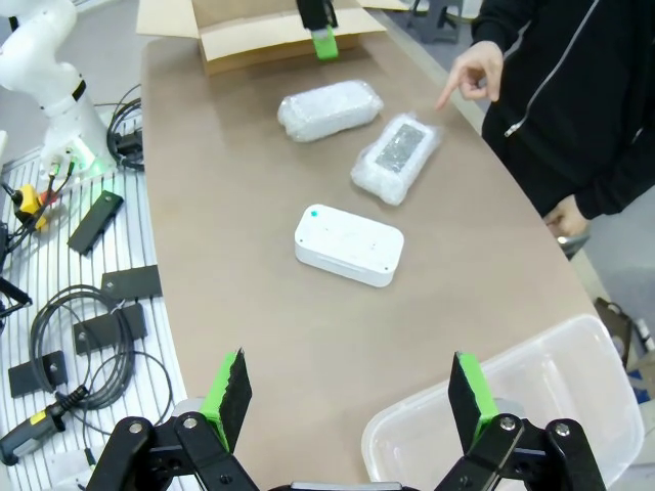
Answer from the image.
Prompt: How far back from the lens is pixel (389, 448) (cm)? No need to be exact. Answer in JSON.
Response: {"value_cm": 39}

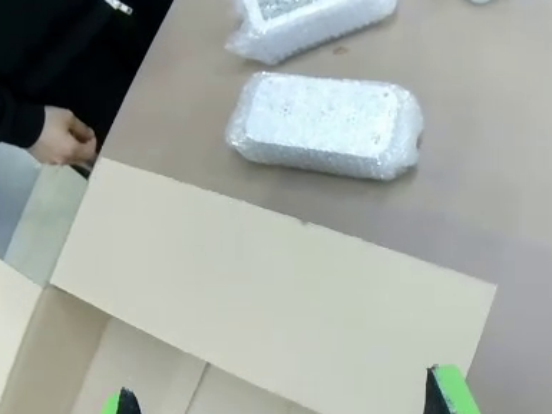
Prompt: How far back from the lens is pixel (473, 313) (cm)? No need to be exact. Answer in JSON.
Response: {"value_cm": 31}

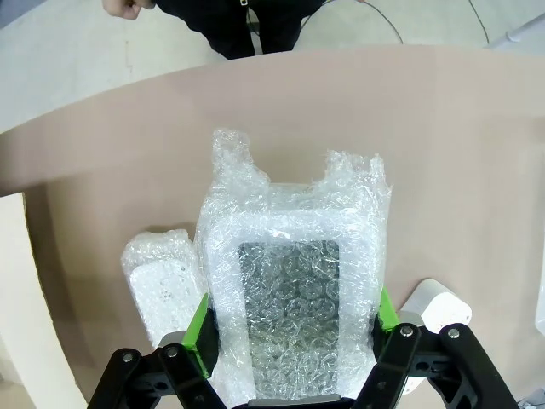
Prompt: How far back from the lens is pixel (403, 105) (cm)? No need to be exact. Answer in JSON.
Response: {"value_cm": 31}

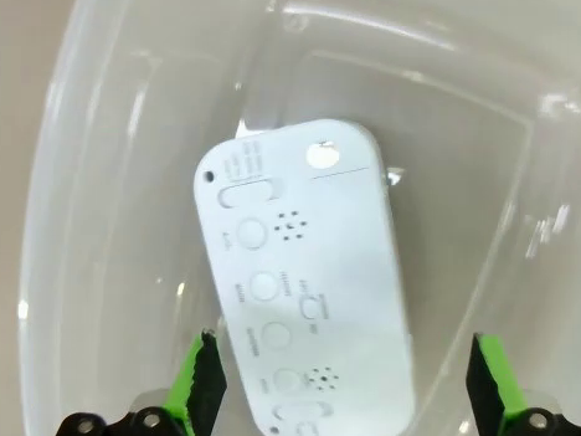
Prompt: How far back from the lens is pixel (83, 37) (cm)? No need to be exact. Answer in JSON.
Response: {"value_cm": 12}

